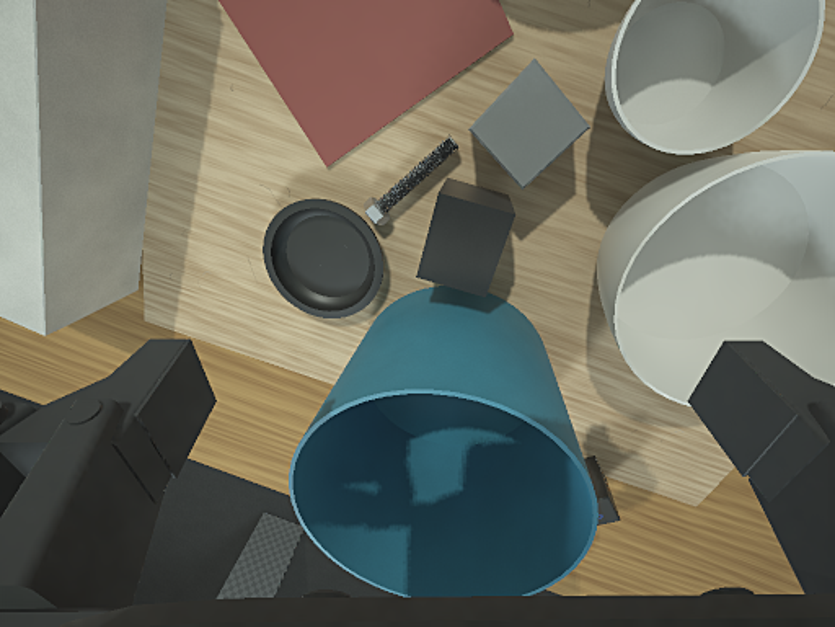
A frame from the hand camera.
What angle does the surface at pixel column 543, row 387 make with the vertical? 2 degrees
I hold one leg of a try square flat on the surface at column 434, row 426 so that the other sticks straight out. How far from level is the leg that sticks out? 90 degrees
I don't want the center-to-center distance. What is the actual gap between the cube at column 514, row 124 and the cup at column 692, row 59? 0.9 centimetres
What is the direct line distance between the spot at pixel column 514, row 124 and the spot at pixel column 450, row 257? 5.6 centimetres
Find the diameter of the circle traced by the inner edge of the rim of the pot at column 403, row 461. 11.7 centimetres
